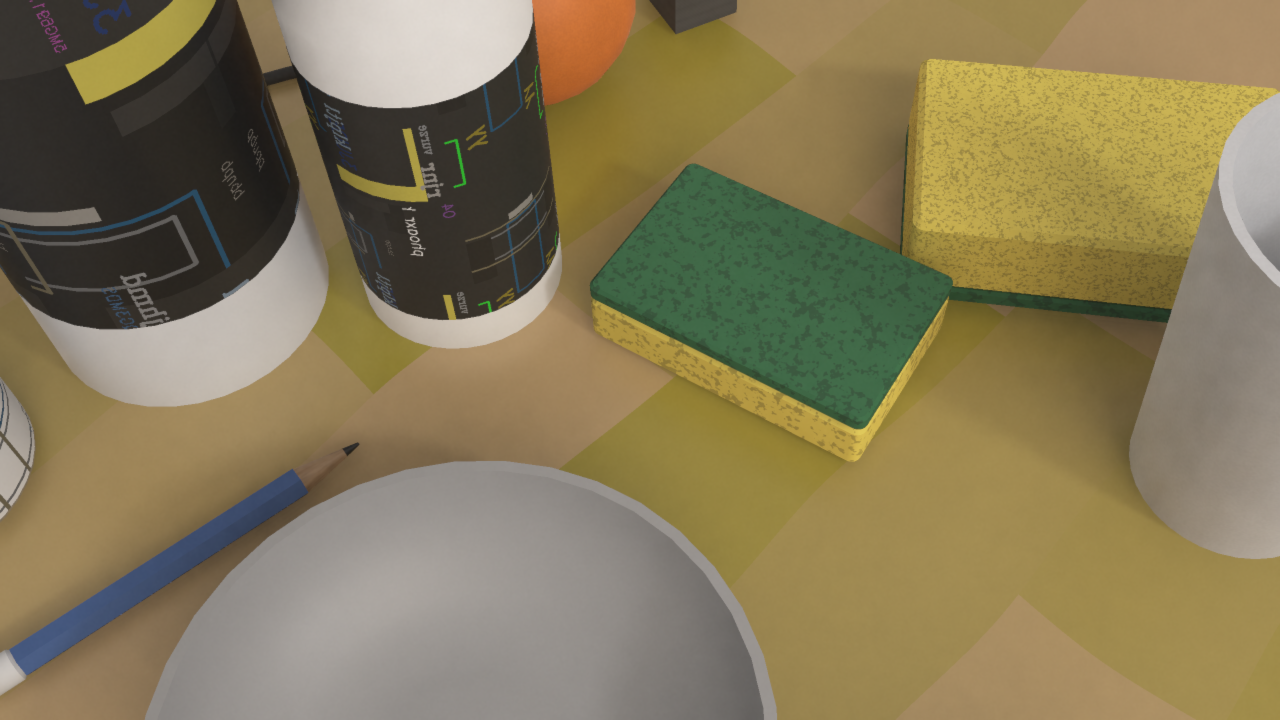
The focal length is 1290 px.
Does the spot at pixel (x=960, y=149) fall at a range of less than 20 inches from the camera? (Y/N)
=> Y
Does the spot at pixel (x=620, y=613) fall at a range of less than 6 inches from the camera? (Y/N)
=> N
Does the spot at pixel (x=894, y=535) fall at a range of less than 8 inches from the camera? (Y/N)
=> N
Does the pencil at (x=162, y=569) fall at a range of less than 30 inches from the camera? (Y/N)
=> Y
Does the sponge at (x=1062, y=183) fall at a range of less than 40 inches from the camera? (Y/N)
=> Y
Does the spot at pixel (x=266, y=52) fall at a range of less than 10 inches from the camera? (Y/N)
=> N
